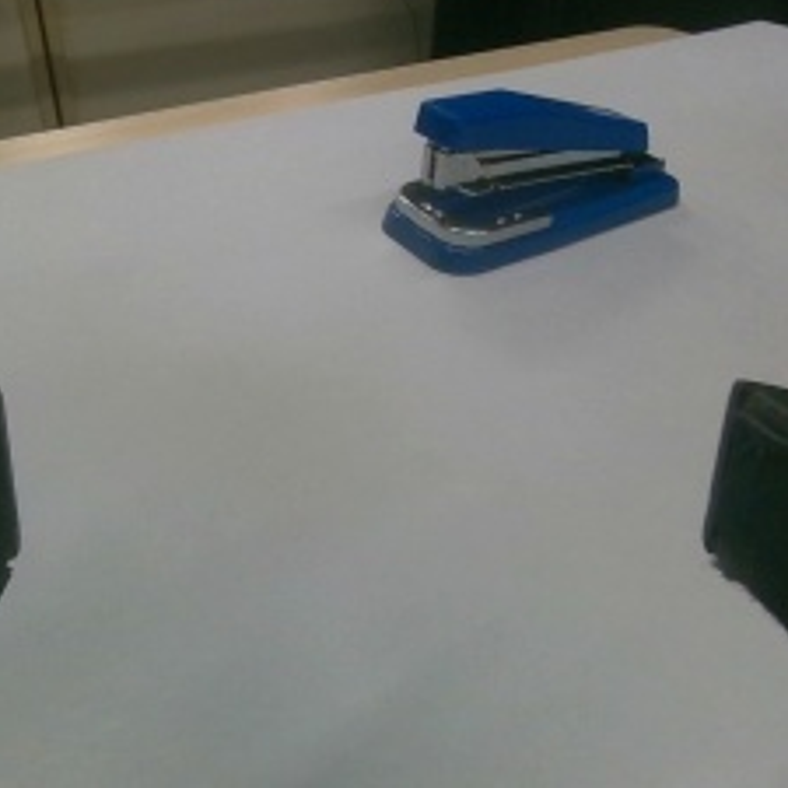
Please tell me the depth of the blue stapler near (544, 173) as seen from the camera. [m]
0.312 metres
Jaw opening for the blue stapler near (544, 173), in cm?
6.5 centimetres
